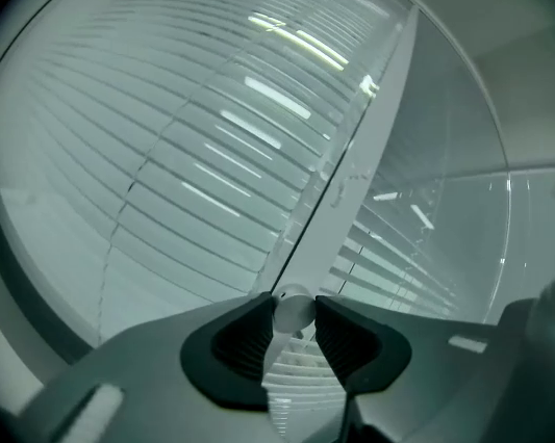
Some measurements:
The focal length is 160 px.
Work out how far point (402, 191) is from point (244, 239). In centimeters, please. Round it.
20 centimeters
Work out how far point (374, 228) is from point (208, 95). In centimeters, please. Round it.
21 centimeters
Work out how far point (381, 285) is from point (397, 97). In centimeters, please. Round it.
21 centimeters
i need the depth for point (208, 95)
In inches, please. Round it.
4 inches
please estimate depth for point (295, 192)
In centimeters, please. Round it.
13 centimeters
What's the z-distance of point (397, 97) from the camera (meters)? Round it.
0.10 meters
